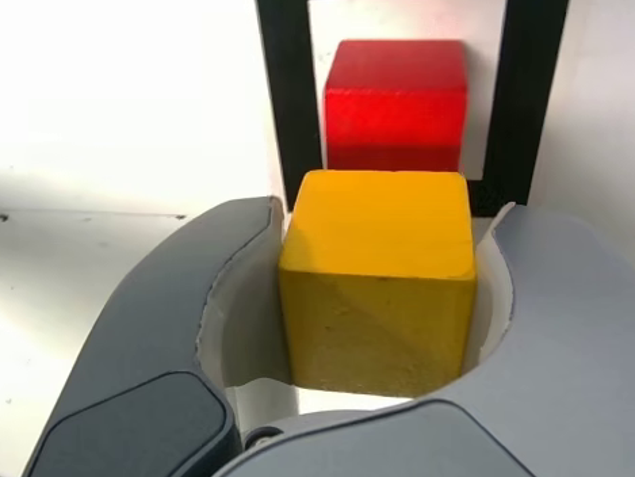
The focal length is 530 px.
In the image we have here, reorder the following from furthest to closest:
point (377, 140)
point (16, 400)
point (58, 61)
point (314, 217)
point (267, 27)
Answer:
1. point (16, 400)
2. point (58, 61)
3. point (267, 27)
4. point (377, 140)
5. point (314, 217)

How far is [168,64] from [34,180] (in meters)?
0.102

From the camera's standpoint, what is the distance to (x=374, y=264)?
106 mm

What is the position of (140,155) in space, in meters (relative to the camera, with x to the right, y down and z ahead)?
(-0.077, -0.036, 0.227)

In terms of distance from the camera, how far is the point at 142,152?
0.226 metres

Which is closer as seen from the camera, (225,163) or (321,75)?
(321,75)

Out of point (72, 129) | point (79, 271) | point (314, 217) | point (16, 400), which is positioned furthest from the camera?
point (16, 400)

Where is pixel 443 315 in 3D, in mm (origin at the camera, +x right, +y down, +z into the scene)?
(25, 15, 105)

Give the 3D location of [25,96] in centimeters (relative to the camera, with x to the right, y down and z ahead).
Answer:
(-12.4, -6.0, 21.7)

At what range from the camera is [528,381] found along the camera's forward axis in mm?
66

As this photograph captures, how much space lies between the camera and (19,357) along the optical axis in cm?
35.9

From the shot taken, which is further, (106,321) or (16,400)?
(16,400)

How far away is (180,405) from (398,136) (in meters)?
0.109

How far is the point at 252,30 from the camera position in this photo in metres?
0.184

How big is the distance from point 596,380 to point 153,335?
6.1 centimetres

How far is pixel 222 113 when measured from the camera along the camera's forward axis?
20.8 centimetres

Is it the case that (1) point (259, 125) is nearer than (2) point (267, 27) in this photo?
No

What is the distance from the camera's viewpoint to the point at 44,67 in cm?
20.6

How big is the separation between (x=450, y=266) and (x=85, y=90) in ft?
0.569

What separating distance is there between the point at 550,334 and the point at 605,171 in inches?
5.92

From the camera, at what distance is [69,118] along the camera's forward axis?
0.220 meters

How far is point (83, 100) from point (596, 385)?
212mm

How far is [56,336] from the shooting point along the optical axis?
0.334 metres
